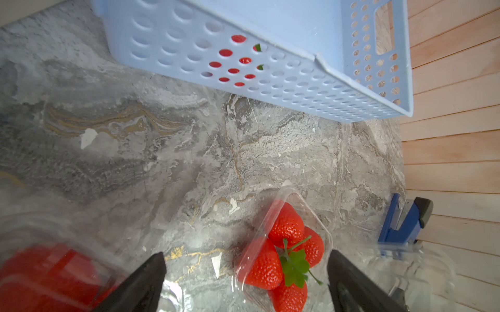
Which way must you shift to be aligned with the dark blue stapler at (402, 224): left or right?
Aligning the TCP with the dark blue stapler at (402, 224) requires a shift to the right.

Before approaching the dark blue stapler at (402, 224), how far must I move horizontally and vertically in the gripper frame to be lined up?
The sideways and vertical offset from the gripper's axis to the dark blue stapler at (402, 224) is 30.9 cm right and 17.2 cm down.

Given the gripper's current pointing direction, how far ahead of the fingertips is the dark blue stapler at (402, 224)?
The gripper's remaining advance to be level with the dark blue stapler at (402, 224) is 18.9 cm.

